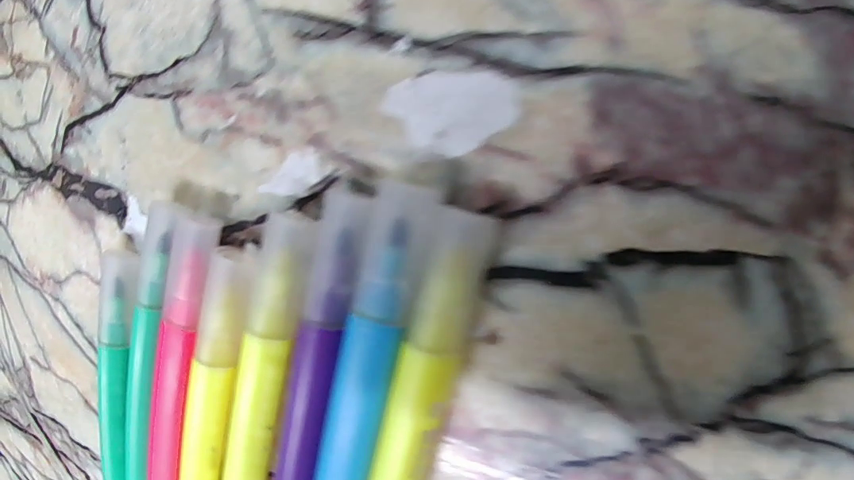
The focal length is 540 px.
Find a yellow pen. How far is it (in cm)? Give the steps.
Position in the image: (432, 354)
Opposite edges: (389, 399), (445, 414)
Apparent size = sqrt((445 - 389)^2 + (414 - 399)^2) = 58 px
Real size: about 1.5 cm
Distance = focal length * real size / apparent size = 540 * 1.5 / 58 = 14.0 cm
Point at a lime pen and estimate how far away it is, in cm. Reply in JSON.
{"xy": [280, 272], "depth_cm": 14.3}
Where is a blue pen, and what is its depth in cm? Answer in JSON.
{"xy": [403, 213], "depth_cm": 13.3}
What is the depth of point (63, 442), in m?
0.204
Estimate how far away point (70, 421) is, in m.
0.198
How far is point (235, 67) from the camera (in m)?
0.155
